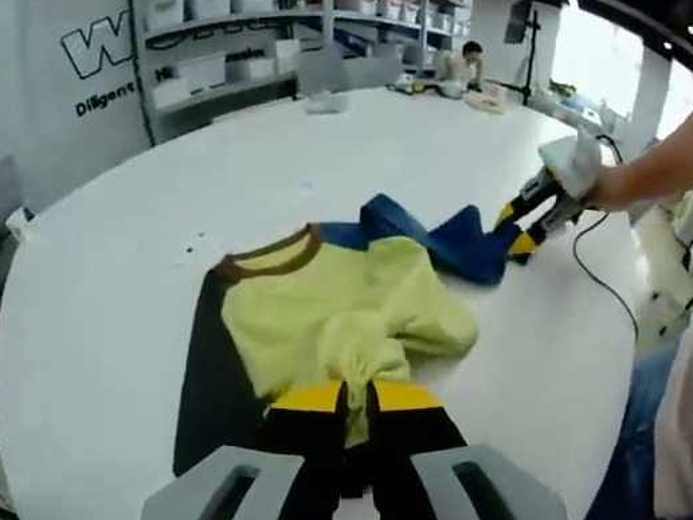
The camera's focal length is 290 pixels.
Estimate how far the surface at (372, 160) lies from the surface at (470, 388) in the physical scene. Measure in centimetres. ~47.2 centimetres
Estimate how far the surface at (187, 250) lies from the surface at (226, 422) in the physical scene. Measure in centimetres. ~25.8 centimetres
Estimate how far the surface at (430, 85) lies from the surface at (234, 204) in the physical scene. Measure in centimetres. ~115.4 centimetres
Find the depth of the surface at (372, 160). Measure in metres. Roughly 0.567 metres.
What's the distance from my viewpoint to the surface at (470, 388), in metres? I'd say 0.236 metres.
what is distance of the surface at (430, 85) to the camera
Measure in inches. The surface at (430, 85) sits about 44.2 inches away.
